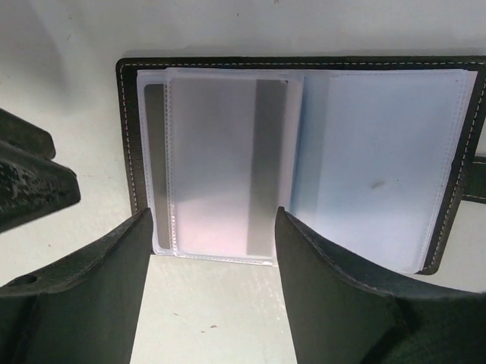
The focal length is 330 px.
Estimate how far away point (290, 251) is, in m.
0.12
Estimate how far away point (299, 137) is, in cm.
15.2
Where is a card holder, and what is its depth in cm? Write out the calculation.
Location: (335, 138)
Edge pixels: (127, 165), (468, 165)
Size in the image = 468 - 127 = 341 px
Real size ≈ 15.9 cm
Depth = focal length * real size / size in the image = 330 * 15.9 / 341 = 15.4 cm
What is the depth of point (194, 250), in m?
0.18
